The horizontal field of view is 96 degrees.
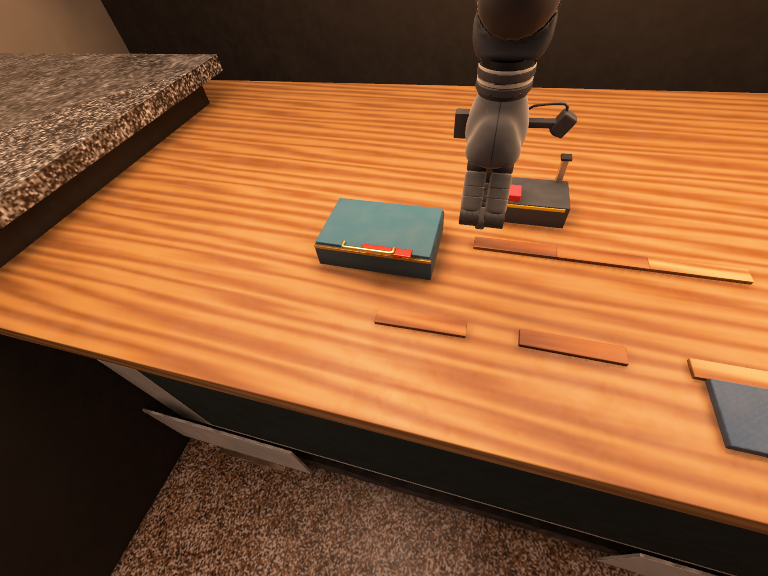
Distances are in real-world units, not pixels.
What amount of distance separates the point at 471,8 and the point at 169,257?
1301mm

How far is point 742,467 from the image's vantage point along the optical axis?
1.359 feet

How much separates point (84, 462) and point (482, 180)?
1299 mm

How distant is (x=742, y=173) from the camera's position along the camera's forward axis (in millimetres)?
758

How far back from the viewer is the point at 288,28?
56.88 inches

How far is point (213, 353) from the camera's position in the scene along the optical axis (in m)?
0.574

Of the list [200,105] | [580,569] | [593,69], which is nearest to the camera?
[580,569]

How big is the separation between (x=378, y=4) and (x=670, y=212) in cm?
123.9

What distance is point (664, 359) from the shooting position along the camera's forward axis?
506mm

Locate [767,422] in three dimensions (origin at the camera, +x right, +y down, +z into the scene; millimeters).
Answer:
(475, 166, 432)

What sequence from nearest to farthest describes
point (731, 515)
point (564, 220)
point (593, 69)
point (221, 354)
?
point (731, 515)
point (221, 354)
point (564, 220)
point (593, 69)

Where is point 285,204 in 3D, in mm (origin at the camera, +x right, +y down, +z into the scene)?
(-231, -196, 819)

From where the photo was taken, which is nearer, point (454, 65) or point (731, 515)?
point (731, 515)

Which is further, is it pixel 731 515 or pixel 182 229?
pixel 182 229

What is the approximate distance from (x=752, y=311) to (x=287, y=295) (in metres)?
0.758

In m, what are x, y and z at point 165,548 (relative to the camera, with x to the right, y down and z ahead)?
(-0.739, 0.881, 1.180)

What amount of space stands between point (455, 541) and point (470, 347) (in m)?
0.939

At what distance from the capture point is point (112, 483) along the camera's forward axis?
1.098m

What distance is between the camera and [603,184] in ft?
2.534

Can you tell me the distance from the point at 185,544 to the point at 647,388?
144.9 centimetres

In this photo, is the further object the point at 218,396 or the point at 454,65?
the point at 454,65

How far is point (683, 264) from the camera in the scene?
1.980 ft

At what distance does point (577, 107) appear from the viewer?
3.295 feet
